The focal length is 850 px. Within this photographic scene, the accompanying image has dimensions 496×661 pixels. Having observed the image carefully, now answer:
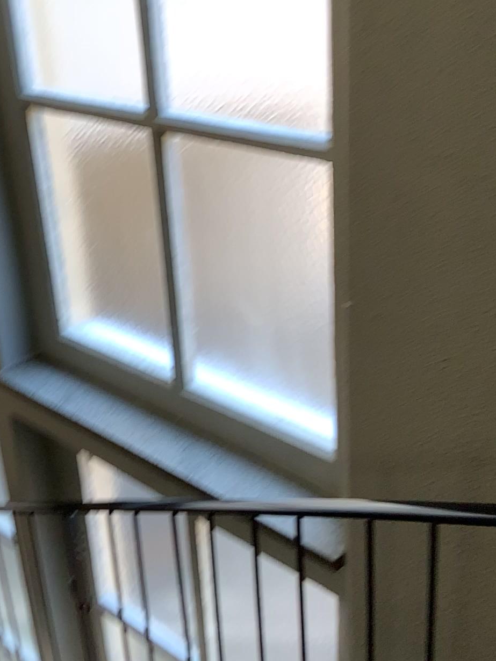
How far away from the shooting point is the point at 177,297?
2606 millimetres

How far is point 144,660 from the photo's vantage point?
2.69 m

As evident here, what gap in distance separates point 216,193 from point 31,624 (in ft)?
6.43

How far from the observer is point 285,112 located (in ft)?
6.65

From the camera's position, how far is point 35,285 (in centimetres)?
304

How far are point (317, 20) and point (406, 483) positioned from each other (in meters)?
1.01

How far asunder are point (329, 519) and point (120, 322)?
1.36 metres

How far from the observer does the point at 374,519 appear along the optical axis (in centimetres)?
197

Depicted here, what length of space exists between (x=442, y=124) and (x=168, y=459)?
1450 millimetres

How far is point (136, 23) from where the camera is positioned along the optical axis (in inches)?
91.0

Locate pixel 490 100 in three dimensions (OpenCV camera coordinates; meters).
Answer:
(0.41, -0.39, 1.42)

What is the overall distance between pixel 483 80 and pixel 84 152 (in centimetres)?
167

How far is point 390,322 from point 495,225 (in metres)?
0.33

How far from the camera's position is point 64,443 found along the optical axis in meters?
3.12

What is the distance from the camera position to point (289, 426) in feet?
8.56

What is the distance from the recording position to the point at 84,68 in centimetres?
263

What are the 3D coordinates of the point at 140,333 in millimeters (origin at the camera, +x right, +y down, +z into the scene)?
(-384, 12, 3069)

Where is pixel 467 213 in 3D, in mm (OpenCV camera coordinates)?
(397, -212, 1535)
